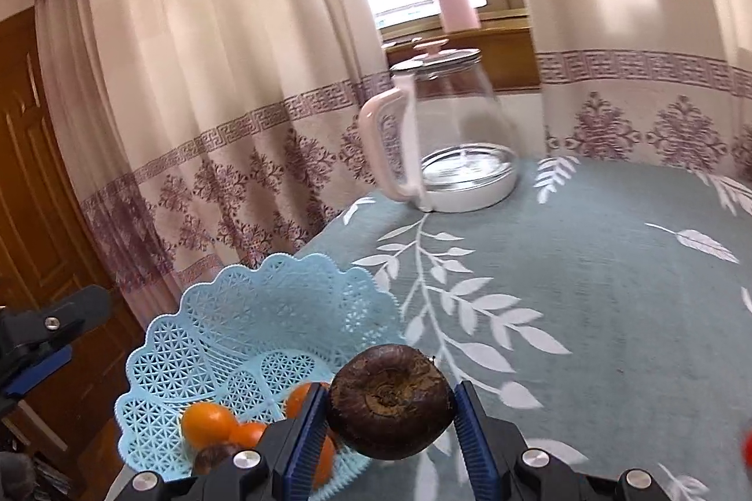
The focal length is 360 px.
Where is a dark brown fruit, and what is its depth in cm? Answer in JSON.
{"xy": [392, 402], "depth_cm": 10.7}
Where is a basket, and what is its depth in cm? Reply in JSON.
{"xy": [256, 312], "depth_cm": 29.2}
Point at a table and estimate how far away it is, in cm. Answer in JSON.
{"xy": [597, 324], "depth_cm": 23.4}
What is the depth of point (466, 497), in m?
0.171
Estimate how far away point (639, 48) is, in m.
0.332
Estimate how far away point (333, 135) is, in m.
0.617
